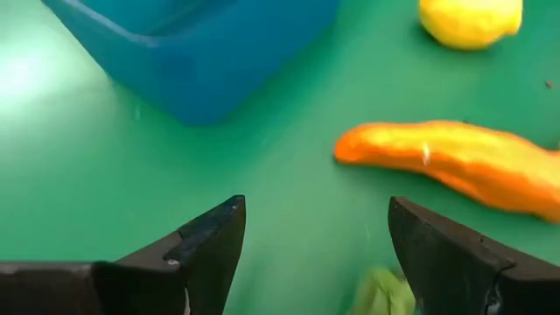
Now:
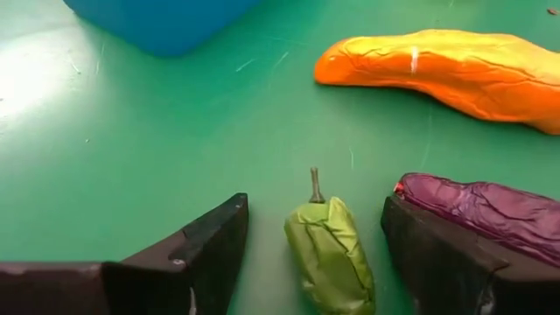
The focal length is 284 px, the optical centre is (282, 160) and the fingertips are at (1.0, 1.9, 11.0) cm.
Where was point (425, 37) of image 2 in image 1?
[435, 131]
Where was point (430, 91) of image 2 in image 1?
[440, 178]
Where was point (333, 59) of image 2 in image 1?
[353, 144]
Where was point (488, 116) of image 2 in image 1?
[491, 204]
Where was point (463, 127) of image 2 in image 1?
[468, 209]
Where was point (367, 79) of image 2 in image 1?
[383, 162]
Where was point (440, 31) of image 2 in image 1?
[449, 126]
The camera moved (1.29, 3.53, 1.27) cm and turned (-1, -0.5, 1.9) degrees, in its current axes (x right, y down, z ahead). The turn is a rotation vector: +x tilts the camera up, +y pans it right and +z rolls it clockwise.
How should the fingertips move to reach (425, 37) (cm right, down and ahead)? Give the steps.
In image 1: (435, 131)
Lens distortion: small
Corrected for the turn = (435, 131) rotated by (1, 0.5, -1.9) degrees = (437, 121)
Shift in y = 121 - 37 = 84 px
Pixels from centre = 121 - 160 = -39 px
Depth = (focal length · move down - pixels from centre · move ahead) / shift = (284 · 3.53 - (-39) · 1.27) / 84 = (1002.52 - (-49.53)) / 84 = 1052.05 / 84 = 12.5 cm
Right of the camera = (x - centre x) · depth / focal length = (425 - 282) · 12.5 / 284 = 6.3 cm
Down from the camera = (y - centre y) · depth / focal length = (37 - 160) · 12.5 / 284 = -5.4 cm
Offset = (right, down, depth) - fingertips = (6.3, -5.4, 12.5) - (1.0, 1.9, 11.0) = (5.3, -7.3, 1.5) cm
Between the fingers? no
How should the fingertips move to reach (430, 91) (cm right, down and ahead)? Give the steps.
In image 1: (440, 178)
Lens distortion: small
Corrected for the turn = (440, 178) rotated by (1, 0.5, -1.9) degrees = (444, 168)
Shift in y = 168 - 91 = 77 px
Pixels from centre = 168 - 160 = 8 px
Depth = (focal length · move down - pixels from centre · move ahead) / shift = (284 · 3.53 - 8 · 1.27) / 77 = (1002.52 - 10.16) / 77 = 992.36 / 77 = 12.9 cm
Right of the camera = (x - centre x) · depth / focal length = (430 - 282) · 12.9 / 284 = 6.7 cm
Down from the camera = (y - centre y) · depth / focal length = (91 - 160) · 12.9 / 284 = -3.1 cm
Offset = (right, down, depth) - fingertips = (6.7, -3.1, 12.9) - (1.0, 1.9, 11.0) = (5.7, -5.0, 1.9) cm
Between the fingers? no
